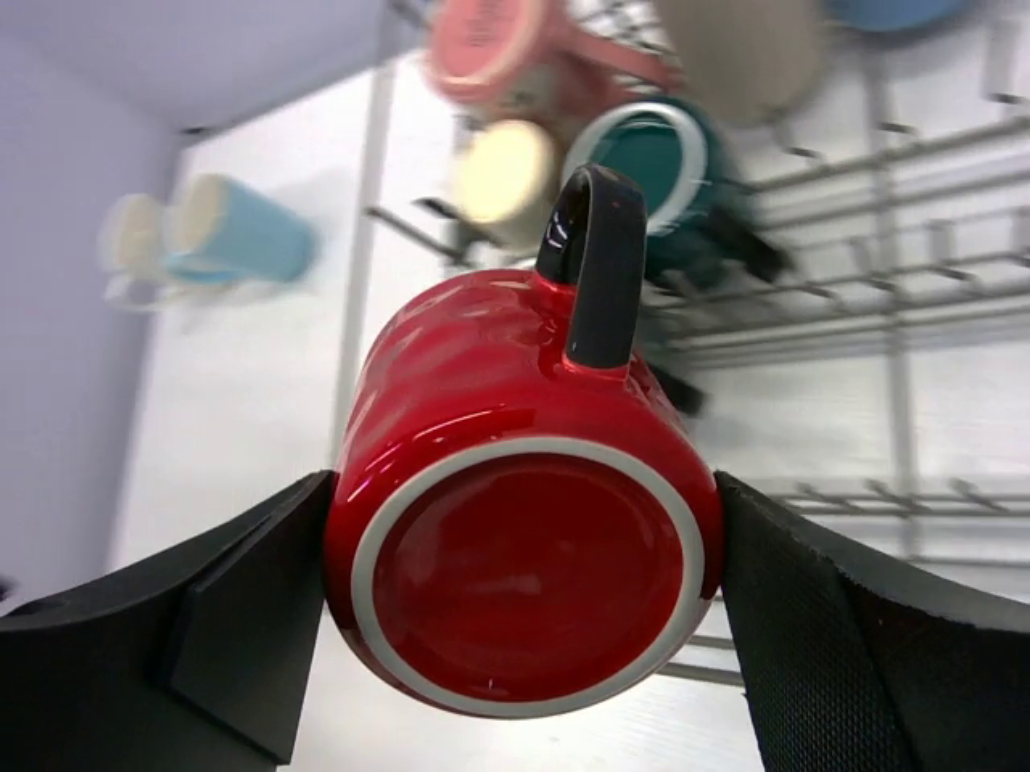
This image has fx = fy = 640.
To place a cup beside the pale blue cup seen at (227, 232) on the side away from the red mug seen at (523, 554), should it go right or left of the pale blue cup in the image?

left

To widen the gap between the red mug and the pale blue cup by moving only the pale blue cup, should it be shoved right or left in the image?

left

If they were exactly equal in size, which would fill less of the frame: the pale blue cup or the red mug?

the pale blue cup

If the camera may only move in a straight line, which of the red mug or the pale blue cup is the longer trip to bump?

the pale blue cup

